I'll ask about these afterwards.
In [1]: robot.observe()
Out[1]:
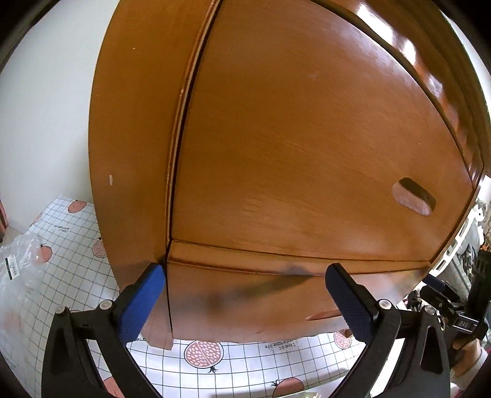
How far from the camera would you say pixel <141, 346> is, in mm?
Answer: ~230 millimeters.
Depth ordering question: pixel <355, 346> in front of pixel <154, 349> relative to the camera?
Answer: No.
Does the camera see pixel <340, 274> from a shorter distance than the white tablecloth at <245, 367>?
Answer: Yes.
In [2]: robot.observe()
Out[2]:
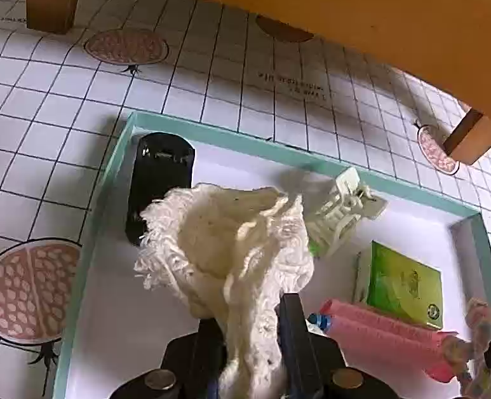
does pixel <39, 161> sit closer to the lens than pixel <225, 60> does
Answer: Yes.
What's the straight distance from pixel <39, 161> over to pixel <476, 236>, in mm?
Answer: ~341 millimeters.
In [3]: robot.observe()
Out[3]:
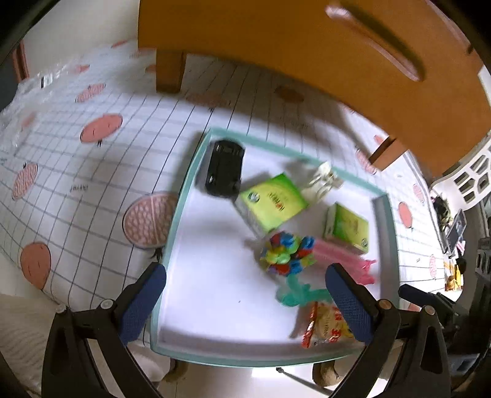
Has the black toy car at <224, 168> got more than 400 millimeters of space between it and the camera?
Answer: No.
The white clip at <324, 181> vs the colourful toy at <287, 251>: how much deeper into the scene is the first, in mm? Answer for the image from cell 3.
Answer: ~40 millimeters.
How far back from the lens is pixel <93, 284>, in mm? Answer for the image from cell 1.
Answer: ~284 millimeters.
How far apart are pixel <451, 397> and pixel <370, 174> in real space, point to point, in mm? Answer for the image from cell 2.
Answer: ~175 millimeters.
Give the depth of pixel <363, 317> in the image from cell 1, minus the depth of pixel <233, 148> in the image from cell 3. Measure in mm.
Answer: -136 millimeters.
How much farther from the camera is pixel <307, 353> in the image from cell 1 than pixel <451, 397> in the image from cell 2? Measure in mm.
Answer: 78 millimeters.
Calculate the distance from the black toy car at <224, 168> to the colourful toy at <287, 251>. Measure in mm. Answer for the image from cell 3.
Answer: ~100 millimeters.
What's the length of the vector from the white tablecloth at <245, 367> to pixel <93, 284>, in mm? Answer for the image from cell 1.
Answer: ~355 millimeters.
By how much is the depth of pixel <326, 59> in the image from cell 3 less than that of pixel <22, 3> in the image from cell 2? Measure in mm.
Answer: 199 millimeters.
